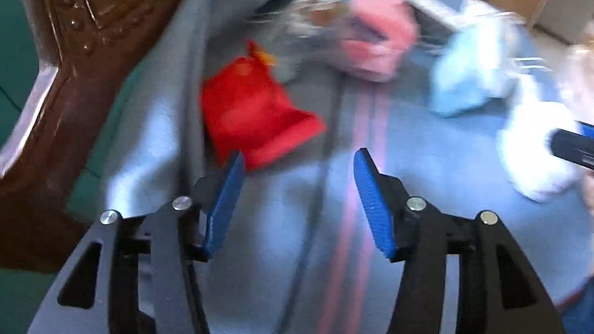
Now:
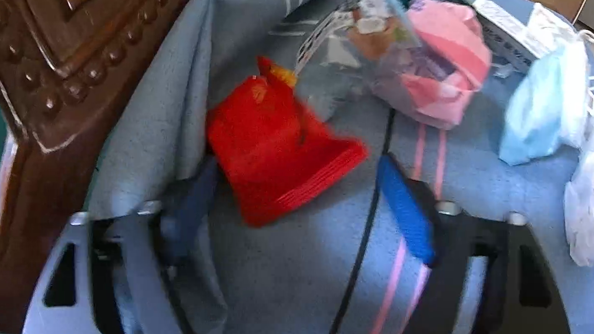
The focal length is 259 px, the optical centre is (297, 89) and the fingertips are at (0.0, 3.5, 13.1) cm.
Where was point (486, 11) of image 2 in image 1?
[422, 1]
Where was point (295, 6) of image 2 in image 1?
[266, 0]
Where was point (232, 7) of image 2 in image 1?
out of view
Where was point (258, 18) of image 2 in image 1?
[238, 7]
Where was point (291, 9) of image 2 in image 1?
[262, 2]
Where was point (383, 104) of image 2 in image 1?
[334, 71]
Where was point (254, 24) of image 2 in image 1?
[235, 10]
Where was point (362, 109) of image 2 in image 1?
[316, 72]
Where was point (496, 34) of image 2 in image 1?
[430, 17]
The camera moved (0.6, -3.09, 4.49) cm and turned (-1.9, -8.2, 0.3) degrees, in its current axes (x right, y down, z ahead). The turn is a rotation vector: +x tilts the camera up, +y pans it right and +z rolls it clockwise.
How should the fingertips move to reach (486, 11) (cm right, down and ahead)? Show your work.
Match in image 1: (422, 1)
Lens distortion: too large to triangulate
Depth by eye ~ 14.2 cm
Right of the camera ~ 13.5 cm
Down from the camera ~ -5.6 cm
Offset = (right, down, depth) - fingertips = (13.5, -5.6, 14.2) - (0.0, 3.5, 13.1) = (13.5, -9.1, 1.1) cm
If I closed now, would that point be between the fingertips? no
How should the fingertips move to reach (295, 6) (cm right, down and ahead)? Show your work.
Match in image 1: (266, 0)
Lens distortion: too large to triangulate
Depth by eye ~ 18.1 cm
Right of the camera ~ -0.1 cm
Down from the camera ~ -6.0 cm
Offset = (right, down, depth) - fingertips = (-0.1, -6.0, 18.1) - (0.0, 3.5, 13.1) = (-0.1, -9.5, 5.0) cm
If I closed now, would that point be between the fingertips? no
